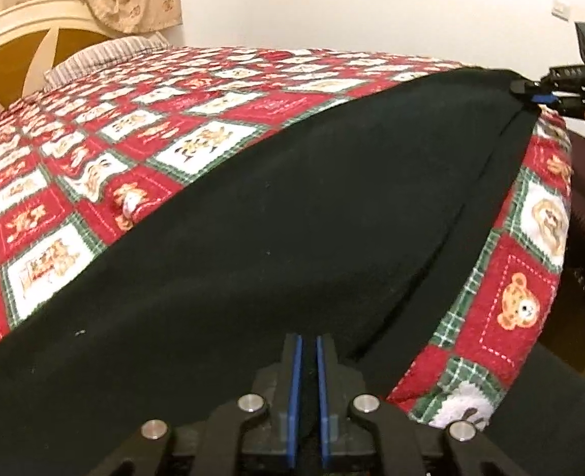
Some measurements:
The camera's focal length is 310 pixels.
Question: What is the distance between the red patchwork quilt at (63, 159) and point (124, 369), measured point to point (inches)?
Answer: 13.3 inches

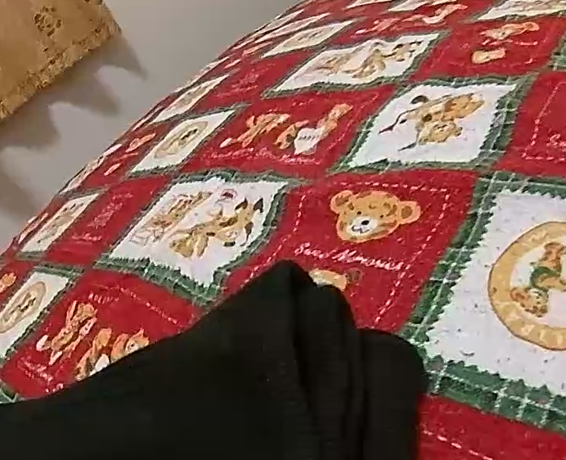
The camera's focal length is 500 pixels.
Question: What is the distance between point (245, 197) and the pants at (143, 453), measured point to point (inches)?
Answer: 6.1 inches

